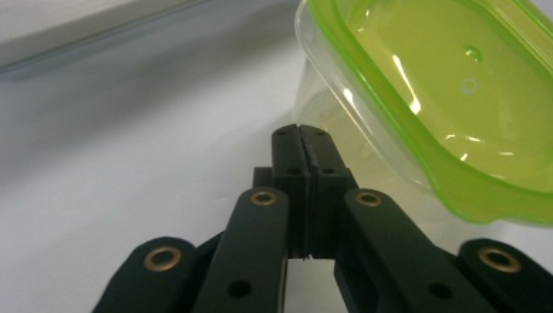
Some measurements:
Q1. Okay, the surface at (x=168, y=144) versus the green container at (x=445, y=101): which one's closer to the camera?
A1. The surface at (x=168, y=144)

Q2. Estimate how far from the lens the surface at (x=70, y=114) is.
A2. ~119 mm

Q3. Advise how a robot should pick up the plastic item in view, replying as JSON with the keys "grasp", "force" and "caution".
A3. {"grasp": "pinch it by the rim or edge", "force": "gentle", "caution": "thin plastic may flex or slip, and the lid may come off if lifted by it alone"}

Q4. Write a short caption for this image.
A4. Robot gripper beside a green-lidded container

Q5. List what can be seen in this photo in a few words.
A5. Black gripper jaws, green-lidded clear plastic container, white surface

